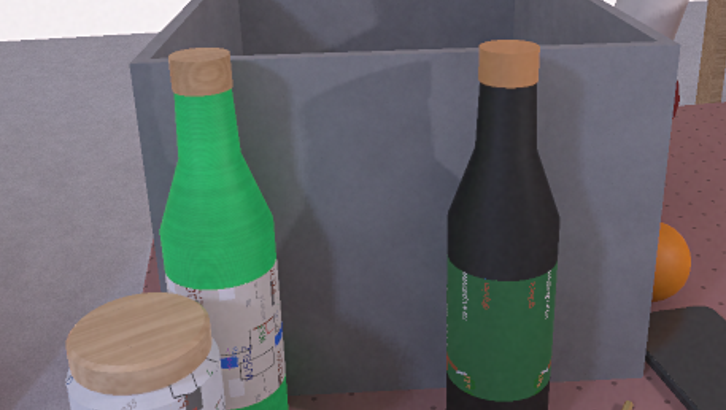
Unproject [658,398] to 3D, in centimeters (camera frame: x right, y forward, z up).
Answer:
(18.5, 50.1, -12.0)

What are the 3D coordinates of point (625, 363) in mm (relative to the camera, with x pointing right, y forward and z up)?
(169, 515, -101)

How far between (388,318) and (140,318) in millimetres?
176

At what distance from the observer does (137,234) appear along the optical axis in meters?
2.349

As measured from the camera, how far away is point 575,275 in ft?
1.597

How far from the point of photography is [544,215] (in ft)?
1.331

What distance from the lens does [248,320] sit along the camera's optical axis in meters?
0.427

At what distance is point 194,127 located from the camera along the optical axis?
0.392 meters

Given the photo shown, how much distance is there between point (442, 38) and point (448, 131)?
1.297ft

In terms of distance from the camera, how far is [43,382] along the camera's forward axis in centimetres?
172.5

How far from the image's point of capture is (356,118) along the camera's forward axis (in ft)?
1.445

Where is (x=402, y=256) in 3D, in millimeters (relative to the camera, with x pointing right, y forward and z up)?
(24, 478, -31)

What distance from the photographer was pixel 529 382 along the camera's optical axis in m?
0.440

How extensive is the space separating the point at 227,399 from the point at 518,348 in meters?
0.160

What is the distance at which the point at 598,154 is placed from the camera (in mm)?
454
